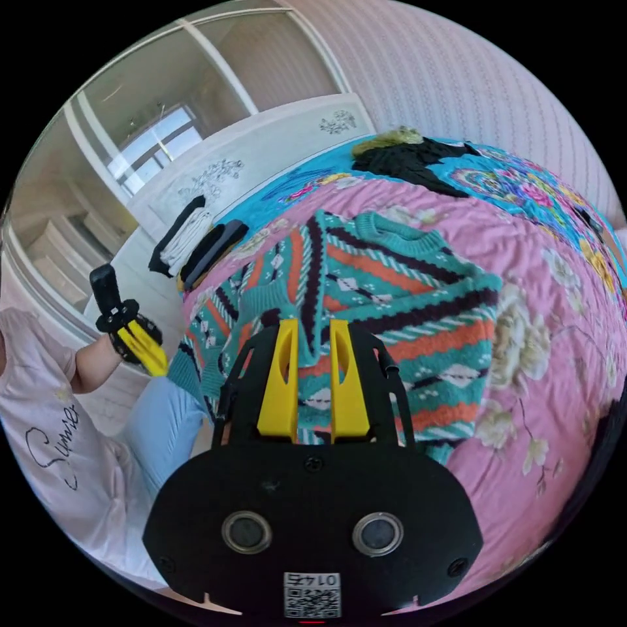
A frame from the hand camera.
what is distance of the white headboard at (260, 164) to the camera
Tell me briefly. Roughly 84.8 cm from the viewpoint.
what is distance of the green striped sweater at (404, 307) to the camera
Tell me briefly. Roughly 23.6 cm from the viewpoint.
what is distance of point (165, 437) to the camera
Tell me briefly. Roughly 29.9 cm from the viewpoint.
what is distance of point (241, 258) to the camera
Tell me briefly. Roughly 53.4 cm from the viewpoint.
what is distance of point (260, 394) to the camera
Tell me briefly. Roughly 7.1 cm from the viewpoint.
what is distance of point (314, 281) to the camera
Tell me briefly. Roughly 32.5 cm from the viewpoint.
Compared with point (340, 187), is point (263, 365) closer to the camera? Yes
Quick check: how far is the white headboard at (260, 164) from point (165, 437)? Tell me briefly. My estimate is 133.2 cm.
